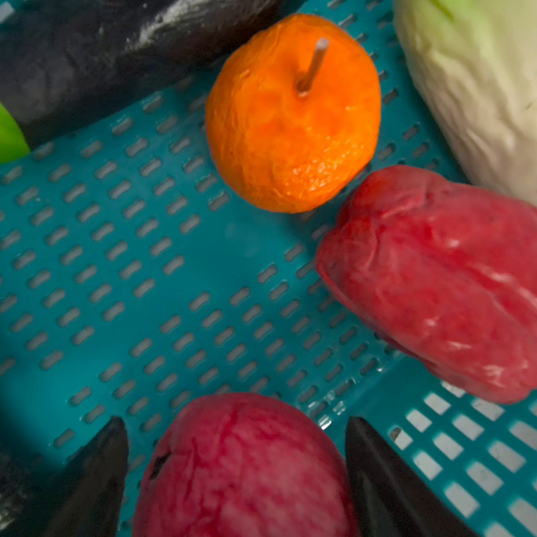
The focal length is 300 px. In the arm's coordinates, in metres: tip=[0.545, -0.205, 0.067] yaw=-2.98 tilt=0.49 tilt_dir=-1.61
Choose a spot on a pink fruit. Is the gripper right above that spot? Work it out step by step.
Pink fruit: at (246, 470)
Where the gripper would land: (237, 439)
Gap right in the image ≈ 0.000 m
Gap up in the image ≈ 0.004 m
Image right, in the arm's axes = (cos(yaw), sin(yaw)) = (cos(-2.98), sin(-2.98)) = (-0.987, -0.161)
Image up, in the arm's axes = (-sin(yaw), cos(yaw)) = (0.161, -0.987)
Move = gap right · image right + gap up · image up = 0.000 · (-0.987, -0.161) + 0.004 · (0.161, -0.987) = (0.001, -0.004) m
New position = tip + move = (0.545, -0.205) + (0.001, -0.004) = (0.546, -0.209) m
Distance to move = √(0.001² + (-0.004)²) = 0.004 m
Lined up (within 0.02 m)? 0.004 < 0.02, so yes
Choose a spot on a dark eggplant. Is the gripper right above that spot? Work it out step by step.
Dark eggplant: at (73, 58)
Where the gripper would land: (237, 439)
Gap right in the image ≈ -0.052 m
Gap up in the image ≈ 0.111 m
Image right, in the arm's axes = (cos(yaw), sin(yaw)) = (cos(-2.98), sin(-2.98)) = (-0.987, -0.161)
Image up, in the arm's axes = (-sin(yaw), cos(yaw)) = (0.161, -0.987)
Move = gap right · image right + gap up · image up = -0.052 · (-0.987, -0.161) + 0.111 · (0.161, -0.987) = (0.069, -0.101) m
New position = tip + move = (0.545, -0.205) + (0.069, -0.101) = (0.614, -0.306) m
Distance to move = √(0.069² + (-0.101)²) = 0.122 m
Lined up (within 0.02 m)? 0.122 ≥ 0.02, so no
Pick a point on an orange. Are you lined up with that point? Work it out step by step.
Orange: at (291, 144)
Where the gripper would land: (237, 439)
Gap right in the image ≈ 0.016 m
Gap up in the image ≈ 0.085 m
Image right, in the arm's axes = (cos(yaw), sin(yaw)) = (cos(-2.98), sin(-2.98)) = (-0.987, -0.161)
Image up, in the arm's axes = (-sin(yaw), cos(yaw)) = (0.161, -0.987)
Move = gap right · image right + gap up · image up = 0.016 · (-0.987, -0.161) + 0.085 · (0.161, -0.987) = (-0.002, -0.086) m
New position = tip + move = (0.545, -0.205) + (-0.002, -0.086) = (0.543, -0.291) m
Distance to move = √((-0.002)² + (-0.086)²) = 0.086 m
Lined up (within 0.02 m)? 0.086 ≥ 0.02, so no
